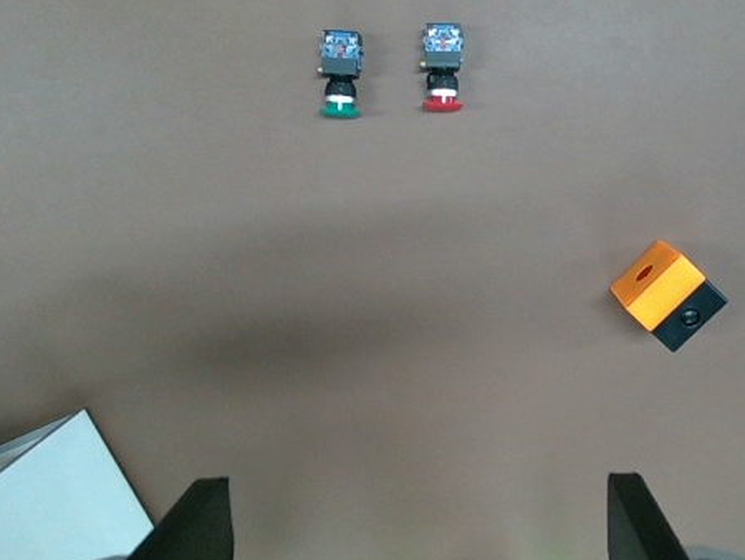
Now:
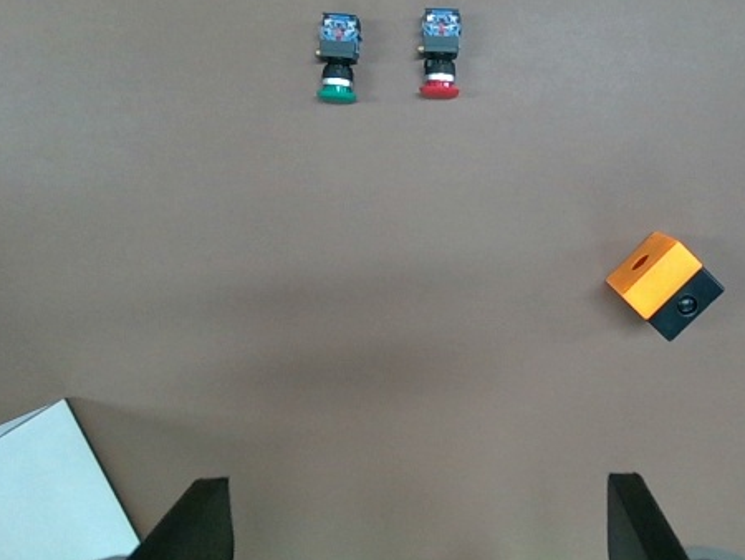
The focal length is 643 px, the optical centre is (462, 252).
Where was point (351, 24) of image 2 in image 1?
[353, 40]
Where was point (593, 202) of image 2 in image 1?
[597, 212]
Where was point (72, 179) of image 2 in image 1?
[81, 197]
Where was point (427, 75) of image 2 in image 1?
[430, 90]
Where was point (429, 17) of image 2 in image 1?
[431, 32]
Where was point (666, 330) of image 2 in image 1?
[669, 341]
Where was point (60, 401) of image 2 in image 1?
[80, 412]
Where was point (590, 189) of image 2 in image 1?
[594, 199]
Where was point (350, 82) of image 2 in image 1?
[352, 98]
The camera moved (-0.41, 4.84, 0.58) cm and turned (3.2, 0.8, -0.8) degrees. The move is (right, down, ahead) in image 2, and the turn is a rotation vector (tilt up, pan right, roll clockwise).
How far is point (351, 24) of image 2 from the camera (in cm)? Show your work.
In image 1: (353, 40)
Lens distortion: small
Corrected for the turn = (353, 40) rotated by (-3.2, -0.8, 0.8) degrees = (348, 77)
Parallax in y = 77 - 24 = 53 px
Pixels from centre = 77 - 252 = -175 px
Depth = (focal length * move down - pixels from centre * move ahead) / parallax = (643 * 4.84 - (-175) * 0.58) / 53 = (3112.12 - (-101.5)) / 53 = 3213.62 / 53 = 60.6 cm
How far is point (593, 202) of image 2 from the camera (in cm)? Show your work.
In image 1: (597, 212)
Lens distortion: small
Corrected for the turn = (597, 212) rotated by (-3.2, -0.8, 0.8) degrees = (588, 250)
Parallax in y = 250 - 202 = 48 px
Pixels from centre = 250 - 252 = -2 px
Depth = (focal length * move down - pixels from centre * move ahead) / parallax = (643 * 4.84 - (-2) * 0.58) / 48 = (3112.12 - (-1.16)) / 48 = 3113.28 / 48 = 64.9 cm
